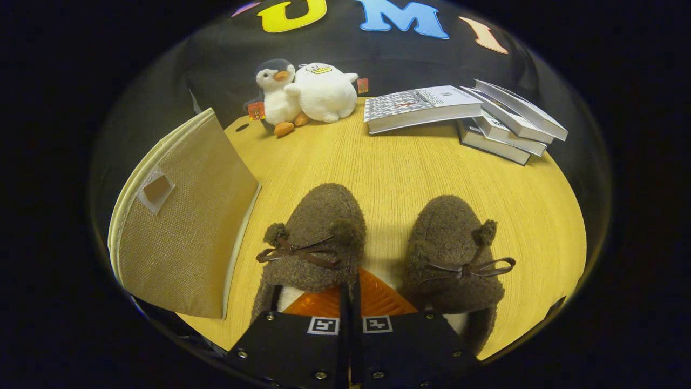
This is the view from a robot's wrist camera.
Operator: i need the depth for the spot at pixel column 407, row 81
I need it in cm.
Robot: 43.7 cm
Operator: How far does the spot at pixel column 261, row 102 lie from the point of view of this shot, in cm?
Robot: 31.9 cm
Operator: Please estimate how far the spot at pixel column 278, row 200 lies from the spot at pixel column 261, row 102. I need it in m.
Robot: 0.288 m
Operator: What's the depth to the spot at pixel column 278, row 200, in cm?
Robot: 26.7 cm
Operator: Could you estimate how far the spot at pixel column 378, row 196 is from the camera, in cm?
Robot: 24.4 cm
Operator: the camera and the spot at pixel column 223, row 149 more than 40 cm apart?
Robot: No
